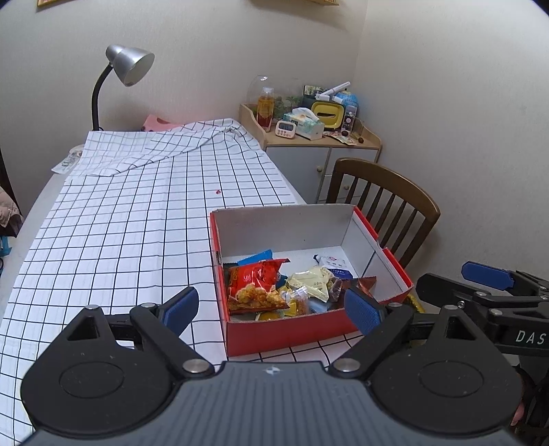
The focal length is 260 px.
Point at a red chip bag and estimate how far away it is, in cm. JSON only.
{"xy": [252, 291], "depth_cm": 34.9}
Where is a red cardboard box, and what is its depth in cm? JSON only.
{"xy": [298, 233], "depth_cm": 49.5}
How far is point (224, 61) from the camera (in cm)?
92.5
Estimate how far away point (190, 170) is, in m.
0.734
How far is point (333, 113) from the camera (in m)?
1.089
